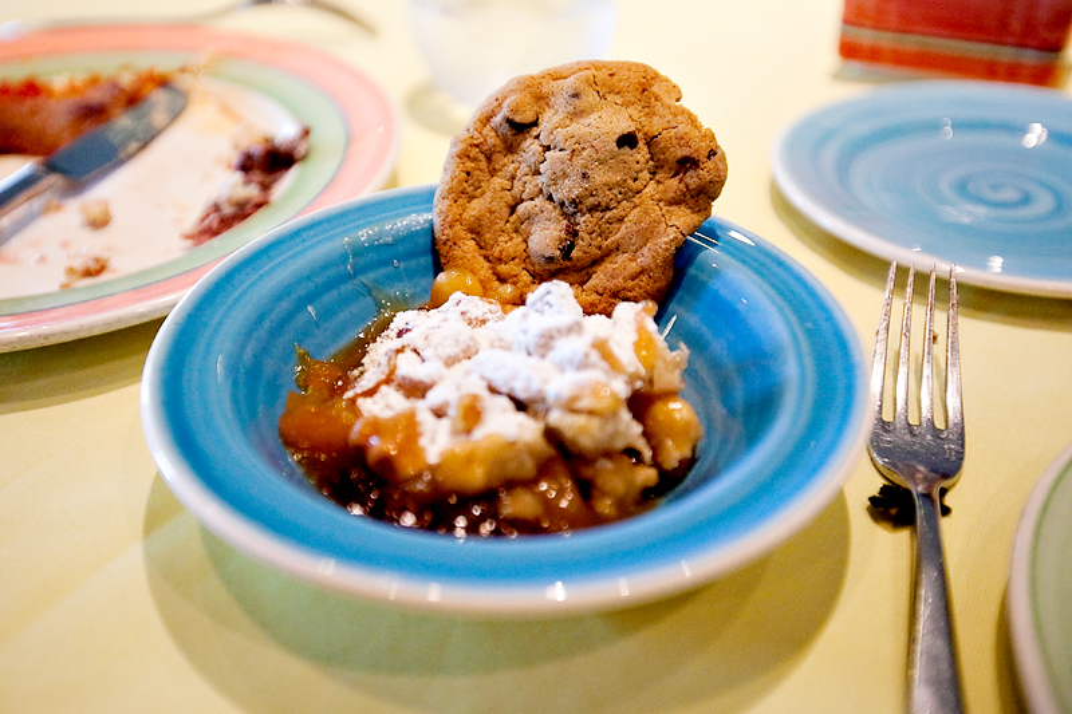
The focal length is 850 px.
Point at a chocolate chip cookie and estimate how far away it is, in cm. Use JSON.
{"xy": [578, 185], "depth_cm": 22.4}
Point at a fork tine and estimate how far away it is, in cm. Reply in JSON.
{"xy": [953, 366], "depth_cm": 21.5}
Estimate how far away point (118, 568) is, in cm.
18.6
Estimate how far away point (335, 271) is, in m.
0.229
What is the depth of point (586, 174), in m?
0.223
